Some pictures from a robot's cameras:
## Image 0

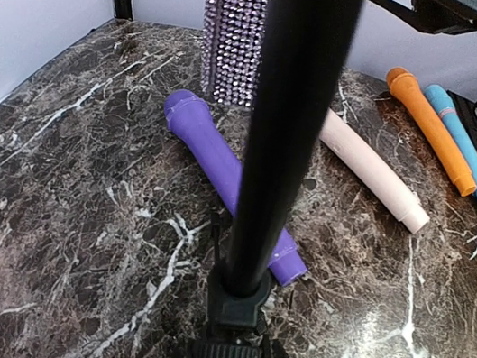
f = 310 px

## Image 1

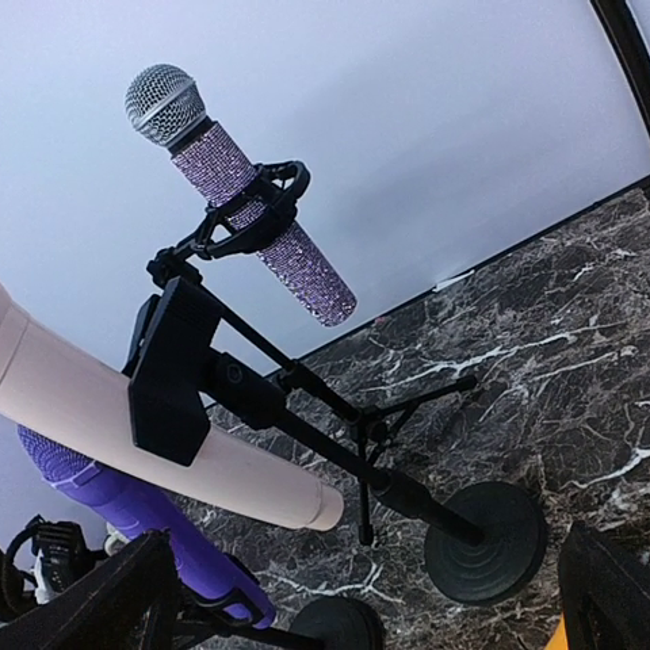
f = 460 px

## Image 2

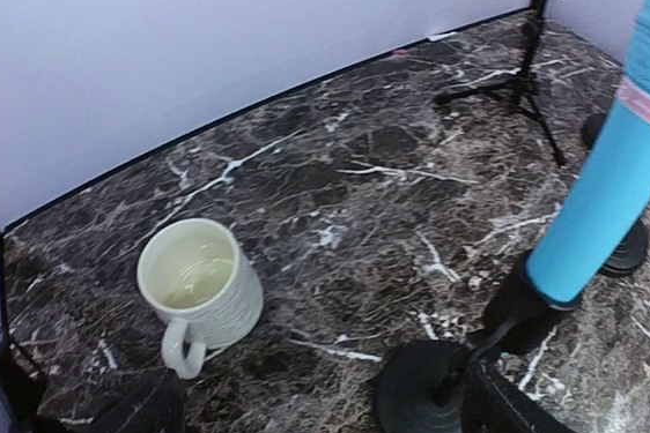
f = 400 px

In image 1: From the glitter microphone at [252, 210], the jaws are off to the right as seen in the photo.
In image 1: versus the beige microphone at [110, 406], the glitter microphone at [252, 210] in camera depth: farther
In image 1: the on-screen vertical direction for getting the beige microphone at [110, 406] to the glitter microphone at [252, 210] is up
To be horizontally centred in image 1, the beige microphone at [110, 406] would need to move right.
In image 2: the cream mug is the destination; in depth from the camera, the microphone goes farther
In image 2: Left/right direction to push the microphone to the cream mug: left.
